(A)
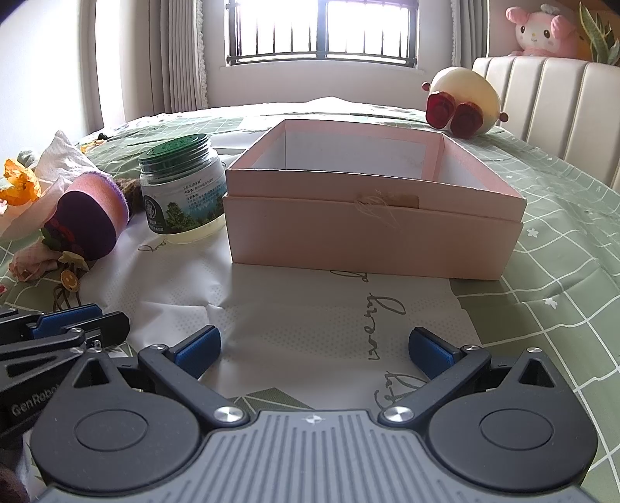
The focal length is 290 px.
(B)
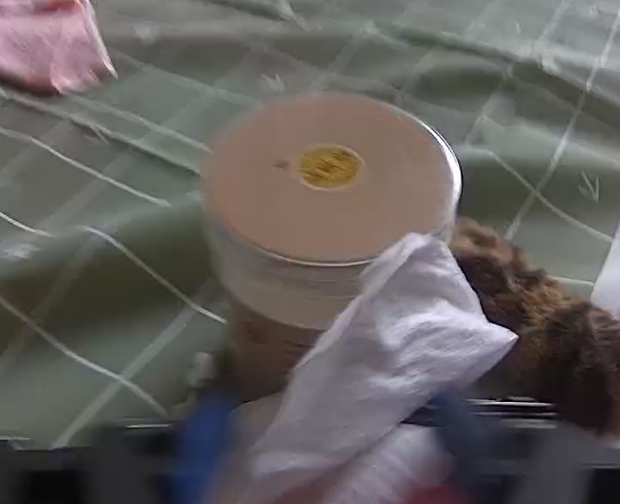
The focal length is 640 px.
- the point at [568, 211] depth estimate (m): 0.31
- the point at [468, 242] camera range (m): 0.26
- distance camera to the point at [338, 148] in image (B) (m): 0.19
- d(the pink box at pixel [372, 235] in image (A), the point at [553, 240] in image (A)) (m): 0.19
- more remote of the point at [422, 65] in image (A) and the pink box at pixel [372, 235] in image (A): point at [422, 65] in image (A)
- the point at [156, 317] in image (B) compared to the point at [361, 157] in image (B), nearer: point at [361, 157] in image (B)
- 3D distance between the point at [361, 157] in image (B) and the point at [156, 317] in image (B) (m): 0.12
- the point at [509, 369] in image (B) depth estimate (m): 0.24
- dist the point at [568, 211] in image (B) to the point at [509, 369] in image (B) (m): 0.12
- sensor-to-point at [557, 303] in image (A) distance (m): 0.15
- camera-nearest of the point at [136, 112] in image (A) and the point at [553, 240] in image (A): point at [553, 240] in image (A)
